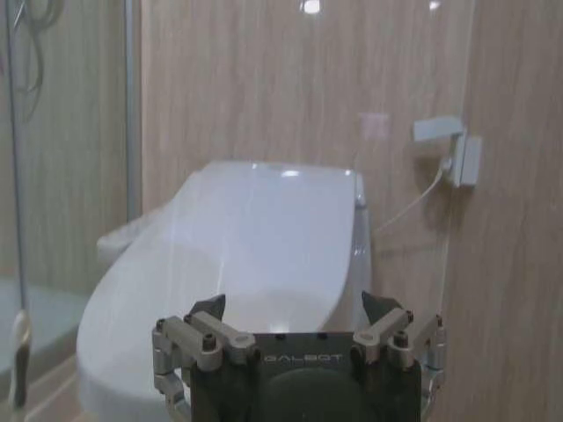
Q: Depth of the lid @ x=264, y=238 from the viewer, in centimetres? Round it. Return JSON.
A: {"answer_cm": 50}
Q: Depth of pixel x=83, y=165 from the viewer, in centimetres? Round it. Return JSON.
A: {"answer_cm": 88}
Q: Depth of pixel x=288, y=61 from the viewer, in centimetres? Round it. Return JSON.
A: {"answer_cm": 88}
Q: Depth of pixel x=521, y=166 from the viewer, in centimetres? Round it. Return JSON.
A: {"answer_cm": 59}
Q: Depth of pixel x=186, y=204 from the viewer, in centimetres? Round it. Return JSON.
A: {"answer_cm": 58}
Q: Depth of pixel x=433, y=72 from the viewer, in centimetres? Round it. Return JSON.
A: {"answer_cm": 77}
